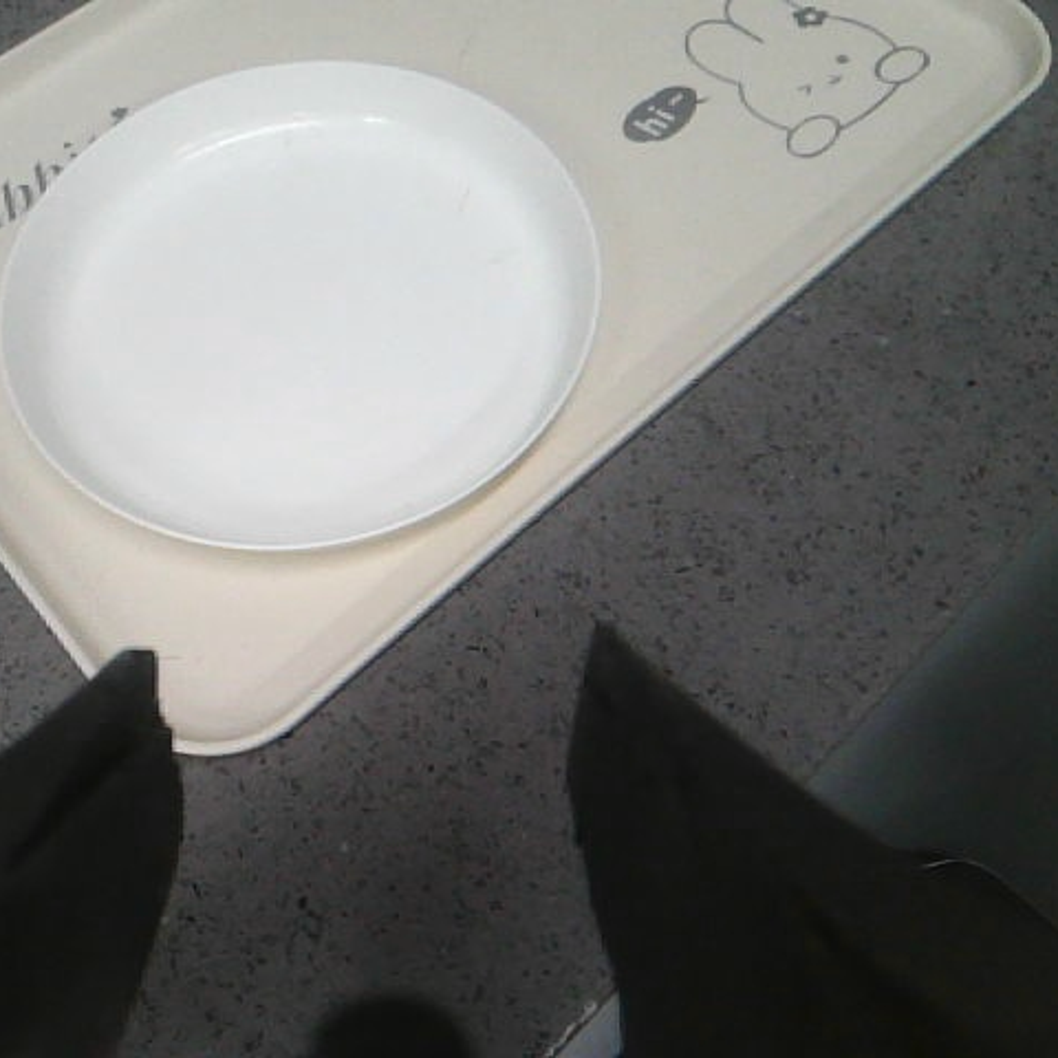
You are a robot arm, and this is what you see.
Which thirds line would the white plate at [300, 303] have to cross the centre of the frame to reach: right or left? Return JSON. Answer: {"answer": "right"}
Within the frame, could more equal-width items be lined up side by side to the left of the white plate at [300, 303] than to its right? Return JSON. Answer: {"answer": "no"}
